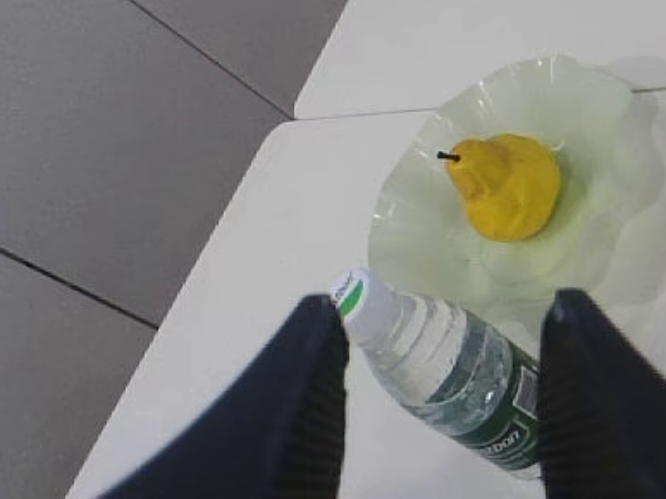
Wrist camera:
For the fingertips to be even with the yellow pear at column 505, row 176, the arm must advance 0.39 m.
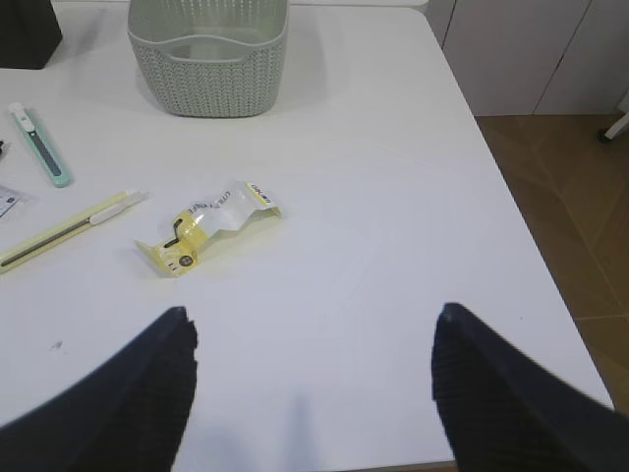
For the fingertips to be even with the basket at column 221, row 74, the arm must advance 0.38 m.
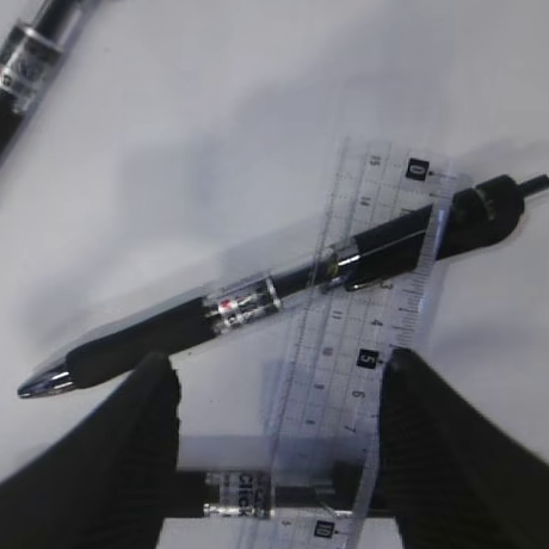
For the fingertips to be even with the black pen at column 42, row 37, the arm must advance 0.05 m.
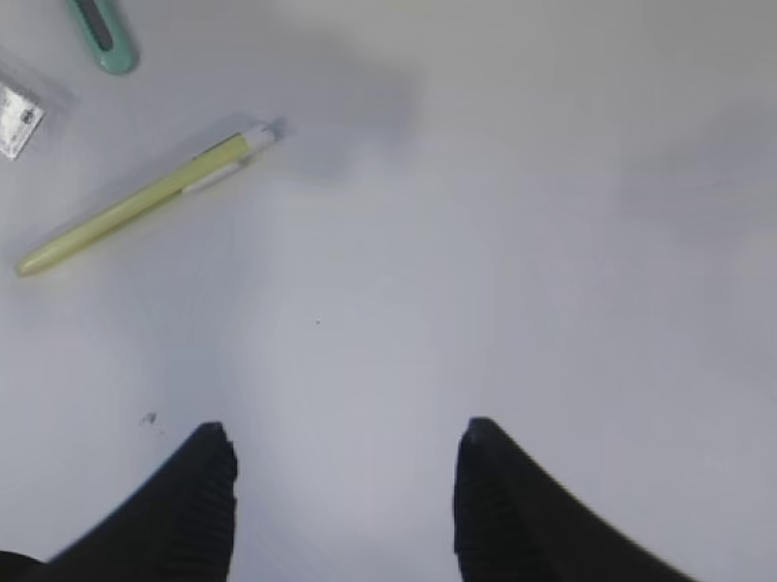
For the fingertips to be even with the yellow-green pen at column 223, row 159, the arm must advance 0.19 m.
